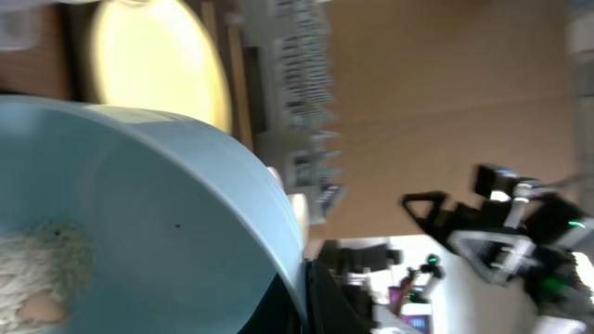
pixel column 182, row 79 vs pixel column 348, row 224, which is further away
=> My answer is pixel column 348, row 224.
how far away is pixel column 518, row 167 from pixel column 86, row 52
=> Around 108.6 centimetres, point to point.
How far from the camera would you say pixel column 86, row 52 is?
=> It's roughly 21.6 centimetres from the lens.
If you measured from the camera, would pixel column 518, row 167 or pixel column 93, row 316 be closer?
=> It looks like pixel column 93, row 316 is nearer.
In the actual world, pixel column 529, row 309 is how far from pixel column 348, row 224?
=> Around 66.0 centimetres.
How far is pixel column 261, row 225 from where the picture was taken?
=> The camera is 7.3 centimetres from pixel column 261, row 225.
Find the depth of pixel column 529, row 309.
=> I'd say 42.5 centimetres.
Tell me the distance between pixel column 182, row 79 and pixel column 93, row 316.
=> I get 26.4 centimetres.
